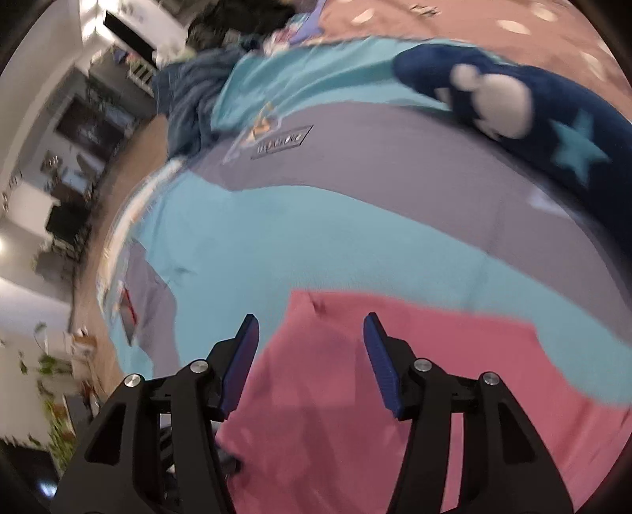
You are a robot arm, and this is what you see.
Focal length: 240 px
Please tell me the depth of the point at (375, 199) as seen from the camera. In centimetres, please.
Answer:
around 19.2 centimetres
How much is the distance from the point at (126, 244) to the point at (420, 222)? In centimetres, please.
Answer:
around 77.1 centimetres
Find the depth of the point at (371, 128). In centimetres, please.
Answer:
around 23.5 centimetres
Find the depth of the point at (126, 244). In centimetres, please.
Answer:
around 58.1 centimetres
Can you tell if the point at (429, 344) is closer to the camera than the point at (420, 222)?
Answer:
yes
